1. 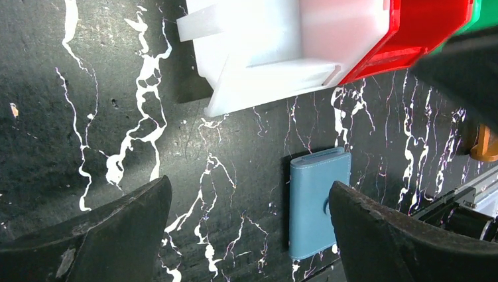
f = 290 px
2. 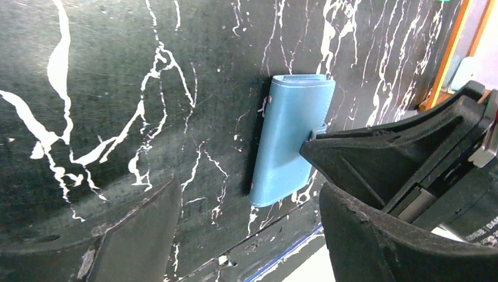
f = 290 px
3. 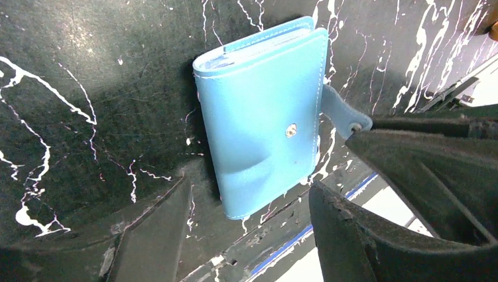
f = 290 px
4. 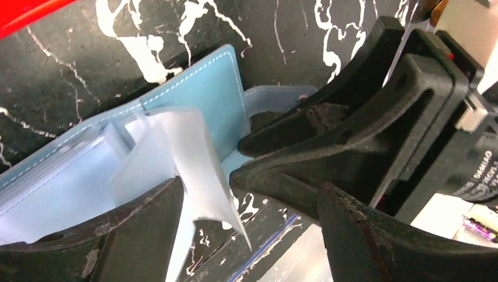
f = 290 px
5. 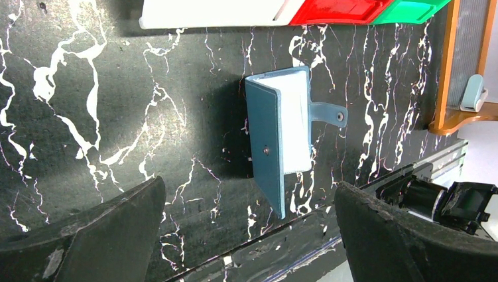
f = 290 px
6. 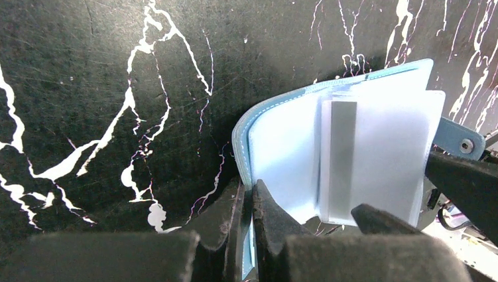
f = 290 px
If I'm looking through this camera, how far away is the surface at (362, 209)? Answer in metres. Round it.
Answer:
0.15
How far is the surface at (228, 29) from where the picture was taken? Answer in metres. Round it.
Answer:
0.11
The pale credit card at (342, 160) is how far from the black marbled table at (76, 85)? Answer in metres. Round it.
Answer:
0.14
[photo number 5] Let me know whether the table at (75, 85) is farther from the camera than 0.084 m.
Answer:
Yes
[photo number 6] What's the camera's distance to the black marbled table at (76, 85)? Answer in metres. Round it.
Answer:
0.09
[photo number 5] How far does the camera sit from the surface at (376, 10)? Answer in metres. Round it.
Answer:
0.28
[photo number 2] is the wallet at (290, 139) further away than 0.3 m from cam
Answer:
No
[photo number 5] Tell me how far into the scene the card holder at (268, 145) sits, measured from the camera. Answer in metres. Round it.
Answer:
0.24
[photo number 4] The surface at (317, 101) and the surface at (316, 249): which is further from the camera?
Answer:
surface at (316, 249)
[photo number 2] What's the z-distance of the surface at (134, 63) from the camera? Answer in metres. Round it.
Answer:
0.14
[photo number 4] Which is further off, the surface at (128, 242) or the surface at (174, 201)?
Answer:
surface at (174, 201)
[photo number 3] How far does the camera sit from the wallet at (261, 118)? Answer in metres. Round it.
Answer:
0.15
